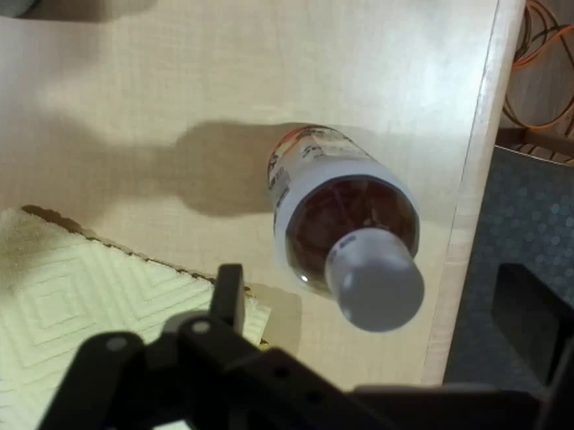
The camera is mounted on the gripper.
In the picture, would the cap at pixel 372,274 be moved right or left to get to the pale-yellow cloth at pixel 68,290? left
If the bigger bottle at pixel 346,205 were picked up and set down at the pale-yellow cloth at pixel 68,290, which way would it have moved across the image: left or right? left
So to get the cap at pixel 372,274 to the pale-yellow cloth at pixel 68,290, are we moving it closer to the camera or farther from the camera? farther
Given a 10 mm finger opening, is the cap at pixel 372,274 too wide? yep
Would getting the bigger bottle to the pale-yellow cloth at pixel 68,290 involve moving it closer to the camera or farther from the camera? farther
Measured from the bigger bottle, is the cap at pixel 372,274 up or down in the camera frame? down
